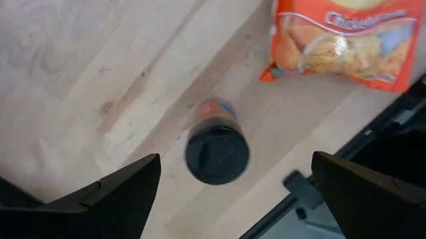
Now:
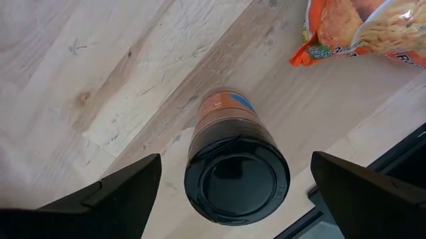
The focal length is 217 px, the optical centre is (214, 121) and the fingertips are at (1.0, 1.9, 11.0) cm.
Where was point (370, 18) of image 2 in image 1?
[307, 51]
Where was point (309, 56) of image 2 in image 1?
[271, 75]
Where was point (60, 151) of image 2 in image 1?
[86, 149]
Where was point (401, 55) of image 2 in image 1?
[338, 73]
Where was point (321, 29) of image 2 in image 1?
[276, 57]
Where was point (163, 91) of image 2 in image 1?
[167, 102]
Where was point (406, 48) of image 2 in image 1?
[336, 69]
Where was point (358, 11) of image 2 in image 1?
[297, 47]
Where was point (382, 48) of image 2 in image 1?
[321, 70]
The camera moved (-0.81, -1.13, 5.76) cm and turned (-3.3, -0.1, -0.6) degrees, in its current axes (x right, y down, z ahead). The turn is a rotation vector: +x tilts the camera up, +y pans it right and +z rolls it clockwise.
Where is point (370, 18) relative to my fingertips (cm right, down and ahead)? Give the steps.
Same point in image 1: (307, 51)
Lens distortion: small
Without the rotation = (307, 51) rotated by (3.3, 0.1, 0.6) degrees = (310, 38)
Shift in x = 310 - 370 = -60 px
Pixels from centre = 310 - 214 = 96 px
Depth = (focal length · move right - pixels from centre · move ahead) / shift = (217 · (-0.81) - 96 · 5.76) / (-60) = (-175.77 - 552.96) / (-60) = -728.73 / (-60) = 12.1 cm
Right of the camera ≈ 8.8 cm
Down from the camera ≈ -5.9 cm
From the fingertips = (right, down, depth) - fingertips = (8.8, -5.9, 12.1) - (1.0, 1.9, 11.0) = (7.8, -7.8, 1.1) cm
Between the fingers? no
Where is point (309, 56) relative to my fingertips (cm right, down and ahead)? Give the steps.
Same point in image 1: (271, 75)
Lens distortion: small
Without the rotation = (271, 75) rotated by (3.3, 0.1, 0.6) degrees = (273, 62)
Shift in x = 273 - 309 = -36 px
Pixels from centre = 273 - 214 = 59 px
Depth = (focal length · move right - pixels from centre · move ahead) / shift = (217 · (-0.81) - 59 · 5.76) / (-36) = (-175.77 - 339.84) / (-36) = -515.61 / (-36) = 14.3 cm
Right of the camera = (x - centre x) · depth / focal length = (309 - 214) · 14.3 / 217 = 6.3 cm
Down from the camera = (y - centre y) · depth / focal length = (56 - 121) · 14.3 / 217 = -4.3 cm
From the fingertips = (right, down, depth) - fingertips = (6.3, -4.3, 14.3) - (1.0, 1.9, 11.0) = (5.3, -6.2, 3.3) cm
Between the fingers? no
